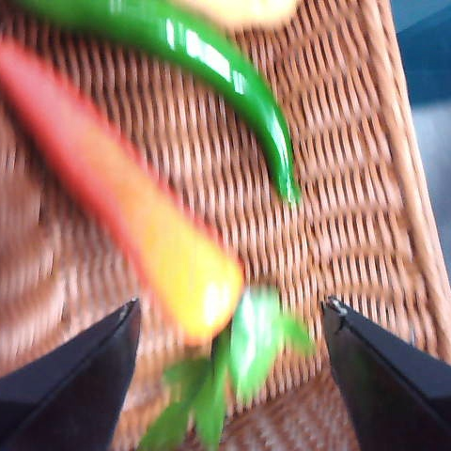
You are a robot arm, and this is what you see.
[request] Horizontally speaking, is the orange-red carrot at (123, 198) between the long green vegetable at (217, 66) and the right edge of the image?
[reply] no
[request] To bring the orange-red carrot at (123, 198) toward the long green vegetable at (217, 66), should the gripper drag it rightward in the image?
[reply] yes
[request] Which side edge of the image is the woven basket at (357, 217) close to, left or right?
[reply] right
